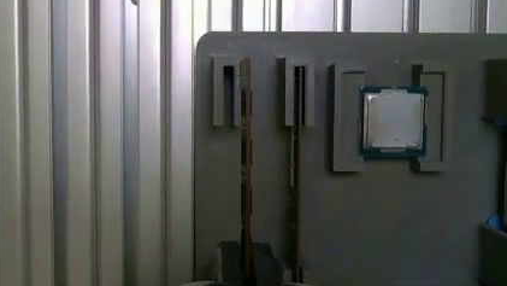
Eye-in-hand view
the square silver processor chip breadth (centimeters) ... 3.2
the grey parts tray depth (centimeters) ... 26.1
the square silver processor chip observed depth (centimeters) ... 24.6
